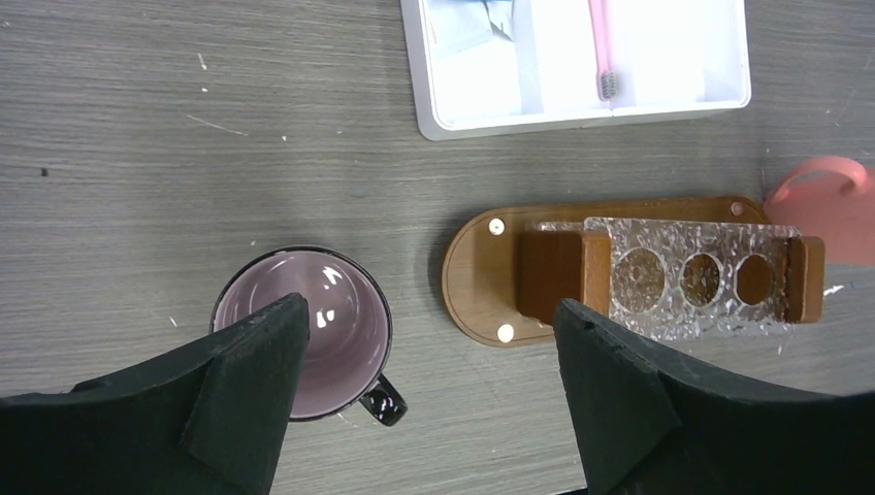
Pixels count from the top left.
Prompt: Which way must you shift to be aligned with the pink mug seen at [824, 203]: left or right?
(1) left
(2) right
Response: (2) right

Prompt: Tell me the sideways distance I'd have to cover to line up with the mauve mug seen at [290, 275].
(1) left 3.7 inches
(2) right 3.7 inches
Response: (1) left 3.7 inches

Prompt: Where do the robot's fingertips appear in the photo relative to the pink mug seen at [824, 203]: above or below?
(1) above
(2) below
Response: (2) below

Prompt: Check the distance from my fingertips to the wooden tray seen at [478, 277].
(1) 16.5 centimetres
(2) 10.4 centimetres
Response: (1) 16.5 centimetres

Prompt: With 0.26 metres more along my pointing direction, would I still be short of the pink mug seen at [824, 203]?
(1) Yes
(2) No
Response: (2) No

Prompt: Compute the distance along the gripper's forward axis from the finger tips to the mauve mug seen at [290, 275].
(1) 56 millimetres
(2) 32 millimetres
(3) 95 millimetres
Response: (3) 95 millimetres

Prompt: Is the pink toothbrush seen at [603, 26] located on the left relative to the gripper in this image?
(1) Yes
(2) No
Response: (2) No

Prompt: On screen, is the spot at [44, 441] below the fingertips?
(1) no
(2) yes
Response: (2) yes

